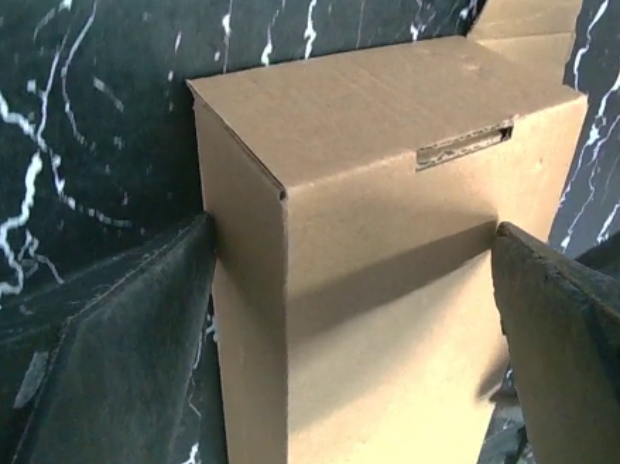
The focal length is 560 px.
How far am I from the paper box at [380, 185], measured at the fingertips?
1.5 inches
